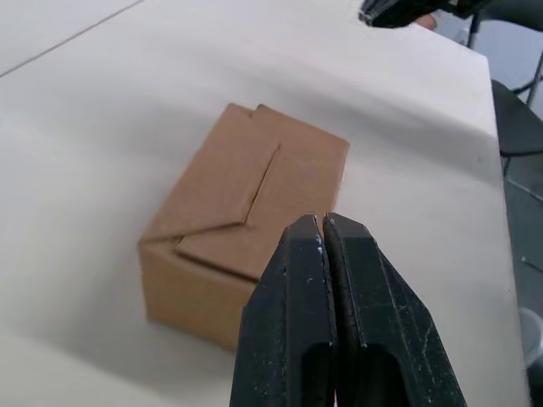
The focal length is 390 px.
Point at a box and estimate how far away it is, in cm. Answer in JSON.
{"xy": [265, 169], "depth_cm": 17.7}
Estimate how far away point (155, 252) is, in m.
0.138
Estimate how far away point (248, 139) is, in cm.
19.0
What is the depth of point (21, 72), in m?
0.289
